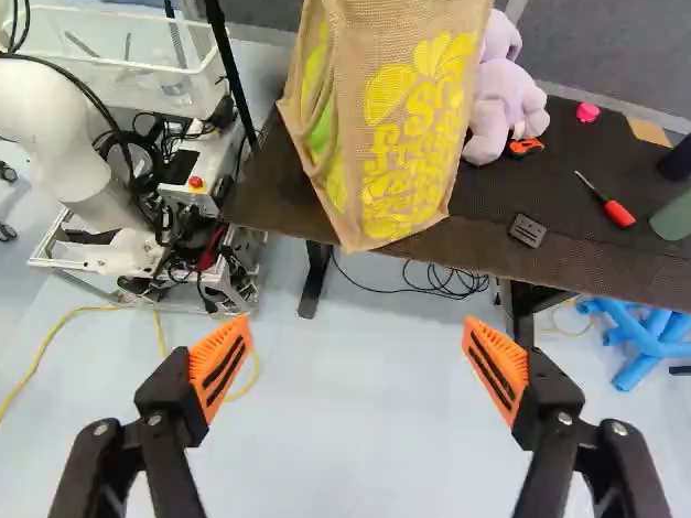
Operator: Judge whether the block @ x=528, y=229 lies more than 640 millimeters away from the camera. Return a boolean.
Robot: False
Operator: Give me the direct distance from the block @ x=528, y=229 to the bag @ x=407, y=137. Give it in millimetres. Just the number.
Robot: 349
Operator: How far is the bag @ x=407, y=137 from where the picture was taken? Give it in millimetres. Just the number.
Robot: 294
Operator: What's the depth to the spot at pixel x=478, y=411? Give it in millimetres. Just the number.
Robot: 887
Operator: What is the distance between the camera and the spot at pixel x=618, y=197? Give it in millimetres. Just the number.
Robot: 546
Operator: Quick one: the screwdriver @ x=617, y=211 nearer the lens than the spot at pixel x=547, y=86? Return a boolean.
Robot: True
